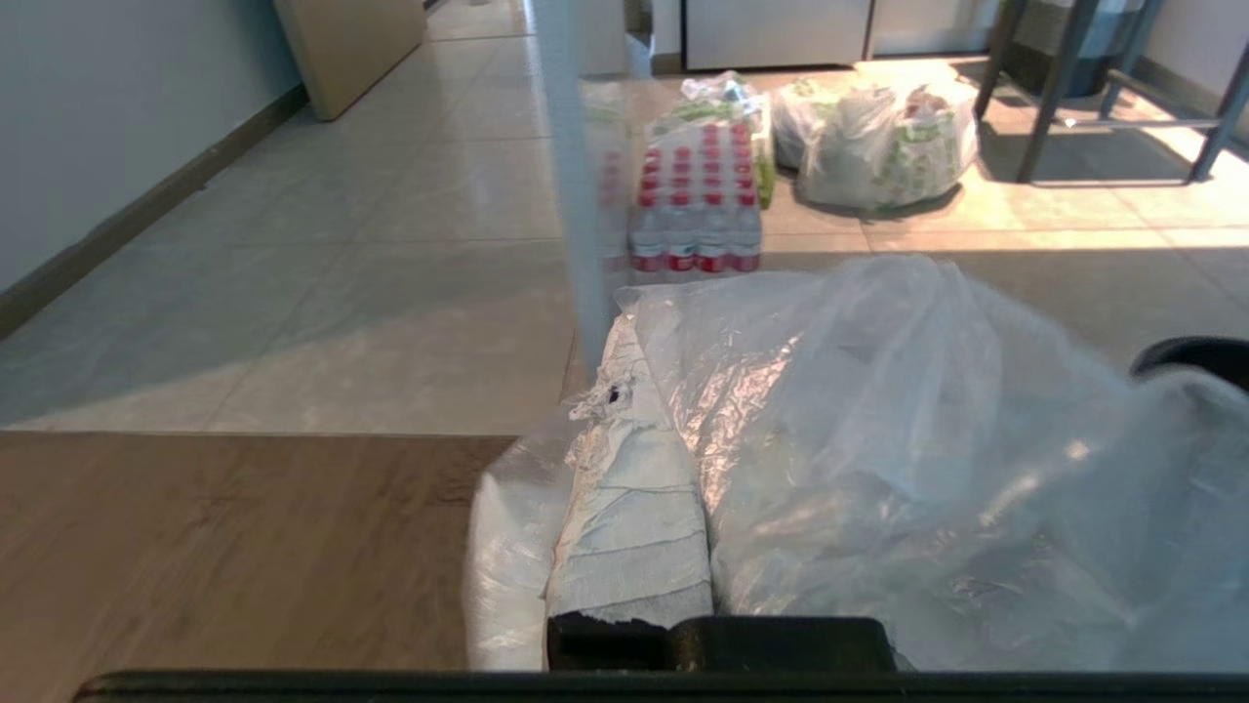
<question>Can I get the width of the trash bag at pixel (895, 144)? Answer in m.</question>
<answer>0.273 m</answer>
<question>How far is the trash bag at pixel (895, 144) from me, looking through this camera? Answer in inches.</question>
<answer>55.6 in</answer>
